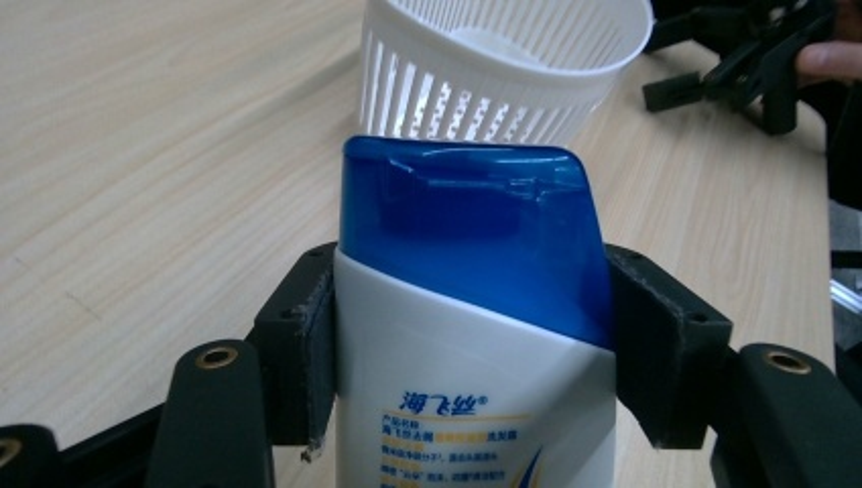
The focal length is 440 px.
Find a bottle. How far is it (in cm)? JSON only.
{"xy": [476, 401], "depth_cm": 7.2}
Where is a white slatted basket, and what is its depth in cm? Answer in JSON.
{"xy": [488, 70], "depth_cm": 16.5}
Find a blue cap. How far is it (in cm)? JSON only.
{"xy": [470, 222], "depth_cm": 7.4}
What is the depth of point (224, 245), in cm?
20.3
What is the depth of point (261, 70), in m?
0.271
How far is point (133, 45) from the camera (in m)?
0.255
